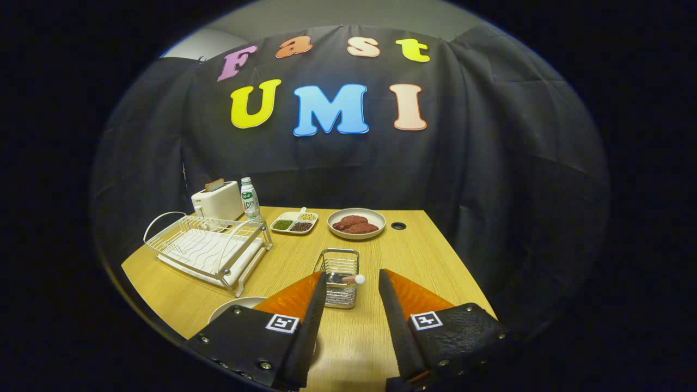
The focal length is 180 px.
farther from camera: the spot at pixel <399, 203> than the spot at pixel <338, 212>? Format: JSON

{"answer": true}

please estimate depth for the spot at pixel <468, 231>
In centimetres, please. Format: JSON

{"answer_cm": 75.4}

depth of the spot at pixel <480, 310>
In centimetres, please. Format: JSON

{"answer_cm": 5.7}

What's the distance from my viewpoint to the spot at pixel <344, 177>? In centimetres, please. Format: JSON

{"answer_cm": 83.1}

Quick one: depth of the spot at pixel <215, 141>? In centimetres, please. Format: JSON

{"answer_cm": 70.8}

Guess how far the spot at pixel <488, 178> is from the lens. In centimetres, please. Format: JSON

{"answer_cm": 62.9}

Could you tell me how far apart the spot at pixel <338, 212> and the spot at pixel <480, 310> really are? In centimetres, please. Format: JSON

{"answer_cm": 64.1}

